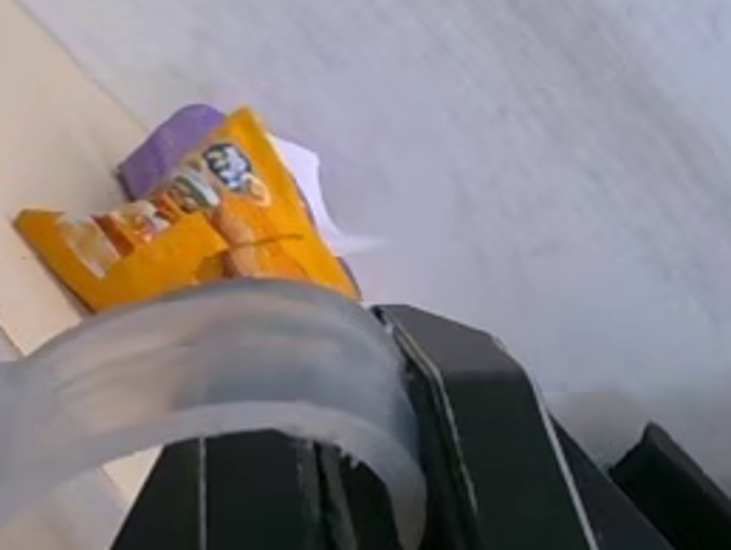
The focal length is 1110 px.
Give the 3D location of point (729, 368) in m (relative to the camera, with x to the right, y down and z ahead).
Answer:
(0.239, 0.063, 0.755)

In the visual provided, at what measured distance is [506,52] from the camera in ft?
2.204

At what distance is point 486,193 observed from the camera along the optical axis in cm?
70.3

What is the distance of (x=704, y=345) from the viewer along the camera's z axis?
74.8 centimetres

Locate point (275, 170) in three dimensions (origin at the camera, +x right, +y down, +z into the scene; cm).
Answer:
(-4.6, -5.1, 55.6)

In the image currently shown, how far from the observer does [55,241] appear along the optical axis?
0.488 meters

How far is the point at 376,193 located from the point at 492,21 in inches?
4.77

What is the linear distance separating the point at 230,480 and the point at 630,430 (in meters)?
0.735

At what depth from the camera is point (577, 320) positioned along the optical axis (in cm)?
73.8

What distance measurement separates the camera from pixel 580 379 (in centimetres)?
75.4

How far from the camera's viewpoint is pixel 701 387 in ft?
2.494

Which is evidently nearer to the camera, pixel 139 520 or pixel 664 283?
pixel 139 520

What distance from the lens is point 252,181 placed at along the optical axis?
53.8 cm

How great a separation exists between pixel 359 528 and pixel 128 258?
16.63 inches

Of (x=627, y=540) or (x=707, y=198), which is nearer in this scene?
(x=627, y=540)

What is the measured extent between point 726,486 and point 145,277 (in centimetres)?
49.3

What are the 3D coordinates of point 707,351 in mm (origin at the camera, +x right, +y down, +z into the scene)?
(223, 52, 750)

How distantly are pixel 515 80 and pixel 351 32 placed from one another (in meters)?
0.101

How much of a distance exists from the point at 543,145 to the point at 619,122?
0.046 metres

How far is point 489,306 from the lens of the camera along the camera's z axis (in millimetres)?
732

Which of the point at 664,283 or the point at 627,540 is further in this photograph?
the point at 664,283
